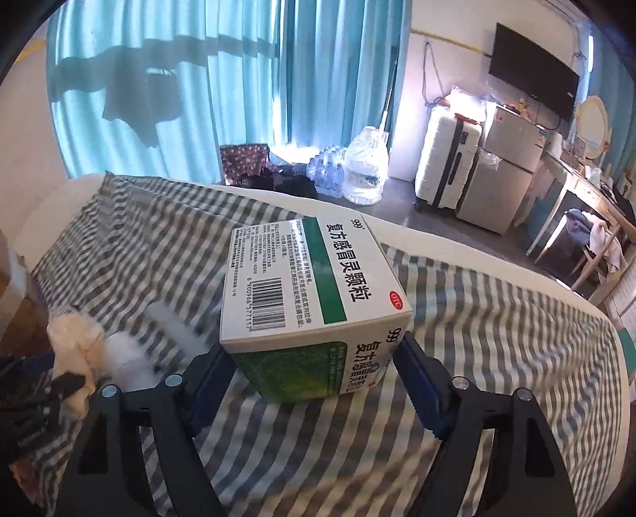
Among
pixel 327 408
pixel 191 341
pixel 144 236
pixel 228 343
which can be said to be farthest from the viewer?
pixel 144 236

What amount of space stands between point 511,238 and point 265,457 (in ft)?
6.201

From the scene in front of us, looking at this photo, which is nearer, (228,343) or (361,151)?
(228,343)

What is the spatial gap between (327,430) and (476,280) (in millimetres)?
192

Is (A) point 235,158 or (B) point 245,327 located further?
(A) point 235,158

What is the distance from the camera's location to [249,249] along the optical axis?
0.402 ft

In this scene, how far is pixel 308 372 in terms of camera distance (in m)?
0.111

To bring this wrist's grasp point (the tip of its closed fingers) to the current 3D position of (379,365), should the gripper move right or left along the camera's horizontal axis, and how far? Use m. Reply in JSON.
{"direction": "right", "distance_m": 0.031}

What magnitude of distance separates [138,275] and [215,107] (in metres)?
1.277

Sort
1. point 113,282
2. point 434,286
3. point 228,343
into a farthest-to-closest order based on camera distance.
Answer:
point 113,282 > point 434,286 > point 228,343

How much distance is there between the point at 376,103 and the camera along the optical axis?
4.762ft

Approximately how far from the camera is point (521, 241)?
132.6cm

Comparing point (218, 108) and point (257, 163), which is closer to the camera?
point (218, 108)

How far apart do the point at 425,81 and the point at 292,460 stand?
6.115 ft

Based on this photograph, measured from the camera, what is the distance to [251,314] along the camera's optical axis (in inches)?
3.75

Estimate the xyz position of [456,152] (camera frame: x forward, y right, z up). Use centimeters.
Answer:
(110.5, 77.0, 63.4)

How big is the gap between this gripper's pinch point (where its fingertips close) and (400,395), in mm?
83

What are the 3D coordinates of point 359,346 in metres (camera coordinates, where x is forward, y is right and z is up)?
(0.100, 0.017, -0.034)

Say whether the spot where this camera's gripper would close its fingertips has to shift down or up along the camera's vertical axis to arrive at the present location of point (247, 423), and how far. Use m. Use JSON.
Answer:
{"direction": "down", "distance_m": 0.078}

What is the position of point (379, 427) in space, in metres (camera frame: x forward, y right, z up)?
(0.137, 0.041, -0.109)

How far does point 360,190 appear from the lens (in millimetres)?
1351

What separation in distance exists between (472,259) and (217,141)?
135.6 cm

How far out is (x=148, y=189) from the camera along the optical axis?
311mm

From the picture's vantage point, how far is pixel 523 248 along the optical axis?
128.0cm

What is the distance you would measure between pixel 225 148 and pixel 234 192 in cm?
129.5

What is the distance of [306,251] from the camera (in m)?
0.118

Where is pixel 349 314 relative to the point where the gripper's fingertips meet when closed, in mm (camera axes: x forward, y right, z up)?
(-37, 11, 18)
